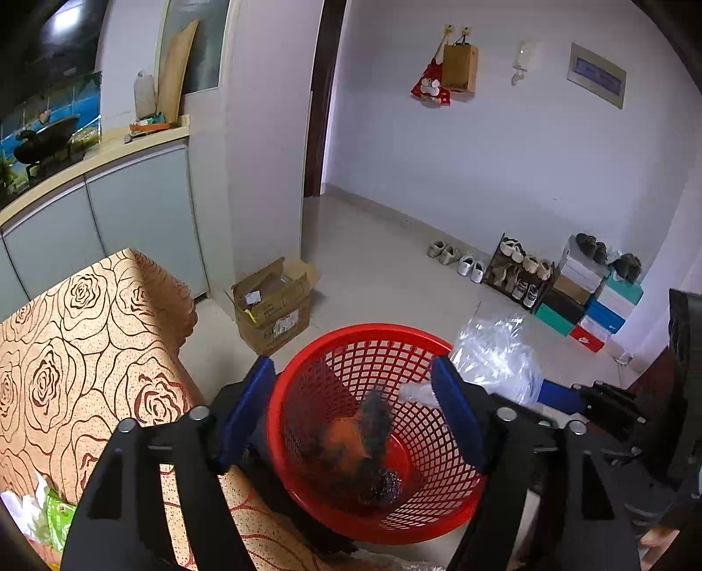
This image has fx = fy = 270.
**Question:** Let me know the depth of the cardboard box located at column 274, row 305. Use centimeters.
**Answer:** About 87.6cm.

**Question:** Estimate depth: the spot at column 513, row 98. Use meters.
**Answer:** About 1.043m.

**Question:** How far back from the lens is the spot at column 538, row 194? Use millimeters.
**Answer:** About 1244mm.

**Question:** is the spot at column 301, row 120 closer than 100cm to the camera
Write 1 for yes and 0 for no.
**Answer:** 1

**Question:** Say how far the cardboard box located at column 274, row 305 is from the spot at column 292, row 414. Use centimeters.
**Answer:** About 69.0cm.

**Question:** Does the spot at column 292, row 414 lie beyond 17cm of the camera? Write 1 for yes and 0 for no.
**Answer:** 1

